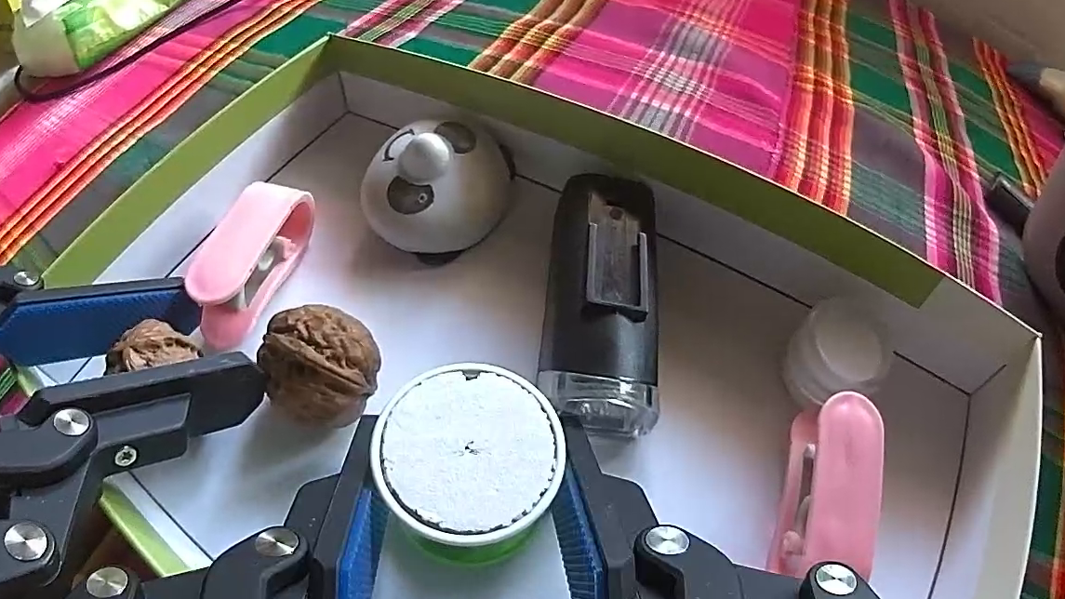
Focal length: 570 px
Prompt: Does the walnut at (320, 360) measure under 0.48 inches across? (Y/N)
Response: N

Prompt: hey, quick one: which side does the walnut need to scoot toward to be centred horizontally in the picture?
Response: right

